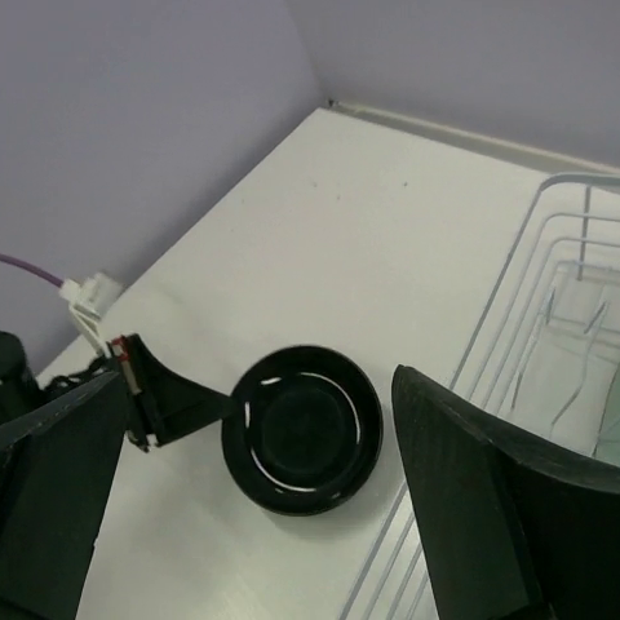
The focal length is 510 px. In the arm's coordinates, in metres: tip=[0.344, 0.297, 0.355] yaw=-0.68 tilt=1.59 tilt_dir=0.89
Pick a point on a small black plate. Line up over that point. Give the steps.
Small black plate: at (302, 442)
Going straight down, the gripper lands at: (440, 603)
Error right in the picture ≈ -0.093 m
Error up in the picture ≈ 0.134 m
Picture right, in the arm's axes = (cos(yaw), sin(yaw)) = (cos(-0.68), sin(-0.68)) = (0.778, -0.629)
Picture up, in the arm's axes = (-sin(yaw), cos(yaw)) = (0.629, 0.778)
Move = error right × picture right + error up × picture up = -0.093 × (0.778, -0.629) + 0.134 × (0.629, 0.778) = (0.012, 0.163) m
Goal = tip + move = (0.344, 0.297) + (0.012, 0.163) = (0.356, 0.460) m
Distance to move = √(0.012² + 0.163²) = 0.163 m
Lined up before moving (within 0.02 m)? 0.163 ≥ 0.02, so no
